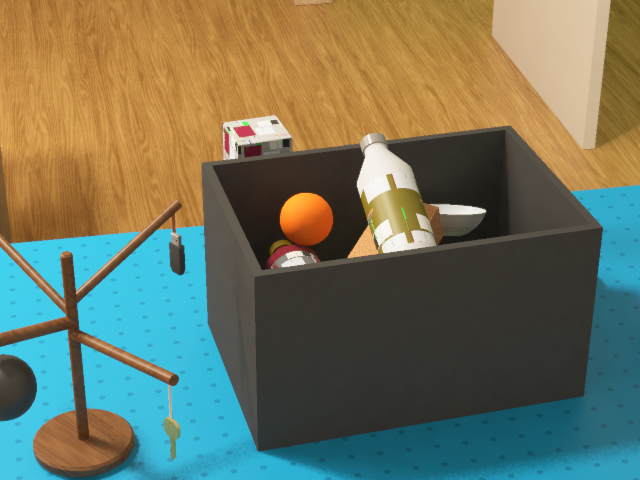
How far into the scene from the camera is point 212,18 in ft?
15.442

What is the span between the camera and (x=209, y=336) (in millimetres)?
1778

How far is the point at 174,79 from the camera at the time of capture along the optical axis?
429.0 centimetres

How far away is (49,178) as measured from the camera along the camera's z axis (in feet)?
12.301

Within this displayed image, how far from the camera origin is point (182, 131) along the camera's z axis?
399.0 cm

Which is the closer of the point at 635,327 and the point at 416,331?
the point at 416,331

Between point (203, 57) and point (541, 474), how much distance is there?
304.2cm

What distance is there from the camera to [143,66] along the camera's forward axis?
4.371 metres

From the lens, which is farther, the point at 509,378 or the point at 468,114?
the point at 468,114

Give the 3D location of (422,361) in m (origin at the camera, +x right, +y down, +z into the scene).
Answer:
(0.110, 0.131, 1.587)

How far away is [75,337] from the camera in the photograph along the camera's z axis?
1506 millimetres

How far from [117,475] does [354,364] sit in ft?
0.901

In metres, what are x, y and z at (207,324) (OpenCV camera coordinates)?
(-0.137, 0.103, 1.801)

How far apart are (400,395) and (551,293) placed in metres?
0.197

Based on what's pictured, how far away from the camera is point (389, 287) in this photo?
152.7 cm

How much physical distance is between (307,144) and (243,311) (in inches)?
94.06

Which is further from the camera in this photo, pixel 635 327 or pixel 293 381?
pixel 635 327
